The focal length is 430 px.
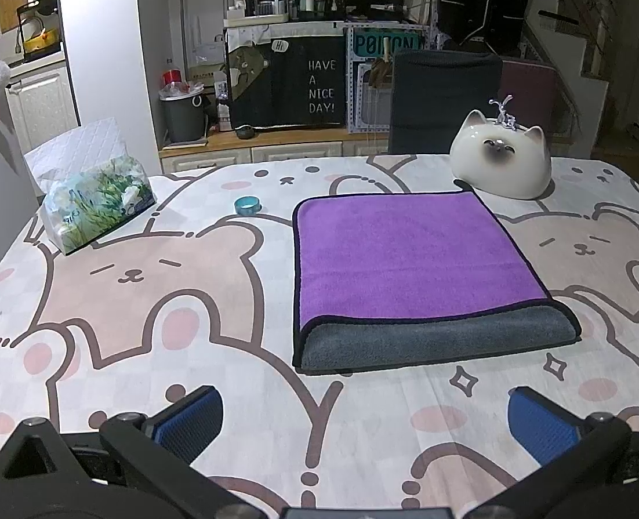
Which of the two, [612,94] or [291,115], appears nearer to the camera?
[291,115]

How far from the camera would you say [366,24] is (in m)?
1.937

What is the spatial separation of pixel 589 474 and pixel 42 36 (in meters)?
2.621

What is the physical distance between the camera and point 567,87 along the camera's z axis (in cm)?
208.6

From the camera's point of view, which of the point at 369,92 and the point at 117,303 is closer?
the point at 117,303

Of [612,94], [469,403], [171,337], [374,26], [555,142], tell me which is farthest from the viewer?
[612,94]

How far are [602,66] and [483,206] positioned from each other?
232.4 cm

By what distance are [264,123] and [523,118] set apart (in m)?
1.370

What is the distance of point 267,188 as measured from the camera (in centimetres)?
69.5

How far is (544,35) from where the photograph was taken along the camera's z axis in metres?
1.898

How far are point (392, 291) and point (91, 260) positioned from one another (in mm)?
419

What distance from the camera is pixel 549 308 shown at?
41.8 centimetres

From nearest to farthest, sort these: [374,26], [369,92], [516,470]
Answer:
[516,470], [374,26], [369,92]

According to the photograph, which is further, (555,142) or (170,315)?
(555,142)

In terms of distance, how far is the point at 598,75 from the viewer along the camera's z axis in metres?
2.066

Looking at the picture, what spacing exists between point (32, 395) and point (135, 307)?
16.4 cm

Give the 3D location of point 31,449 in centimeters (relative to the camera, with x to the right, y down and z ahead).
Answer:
(-6.9, 4.2, 7.7)

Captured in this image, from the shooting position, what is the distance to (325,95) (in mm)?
2192

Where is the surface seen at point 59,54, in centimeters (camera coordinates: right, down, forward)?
(-139.9, -109.8, 180.6)

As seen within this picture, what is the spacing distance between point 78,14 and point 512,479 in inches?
95.77

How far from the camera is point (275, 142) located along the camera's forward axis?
225.0 cm

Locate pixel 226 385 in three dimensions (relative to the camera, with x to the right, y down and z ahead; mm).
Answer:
(-89, 117, 388)

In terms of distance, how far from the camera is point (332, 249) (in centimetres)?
54.5
